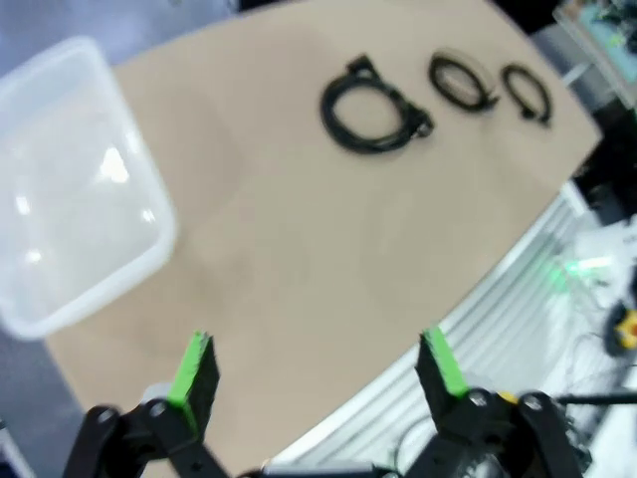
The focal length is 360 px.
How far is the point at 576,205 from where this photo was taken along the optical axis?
2.685ft

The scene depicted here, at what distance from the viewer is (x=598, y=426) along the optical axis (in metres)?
0.631

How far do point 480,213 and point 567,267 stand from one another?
0.423 metres

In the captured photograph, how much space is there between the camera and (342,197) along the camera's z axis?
1.595 feet

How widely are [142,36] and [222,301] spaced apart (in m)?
1.731

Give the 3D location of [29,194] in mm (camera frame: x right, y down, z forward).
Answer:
(-393, -68, 377)

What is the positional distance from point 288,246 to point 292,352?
130 mm

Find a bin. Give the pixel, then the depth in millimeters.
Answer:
(75, 190), 398 millimeters

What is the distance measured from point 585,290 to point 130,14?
7.565 feet

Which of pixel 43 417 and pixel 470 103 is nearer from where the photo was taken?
pixel 470 103

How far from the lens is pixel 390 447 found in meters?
0.550

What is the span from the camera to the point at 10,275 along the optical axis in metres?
0.287

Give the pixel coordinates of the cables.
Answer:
[373,105]

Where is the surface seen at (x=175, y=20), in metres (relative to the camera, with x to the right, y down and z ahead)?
(-0.747, -1.177, 1.540)

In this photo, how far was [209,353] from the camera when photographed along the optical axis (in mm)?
132

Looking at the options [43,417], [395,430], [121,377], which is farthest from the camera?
[43,417]

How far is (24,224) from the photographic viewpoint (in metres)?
0.363

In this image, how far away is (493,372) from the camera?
63.1cm

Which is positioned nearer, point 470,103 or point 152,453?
point 152,453
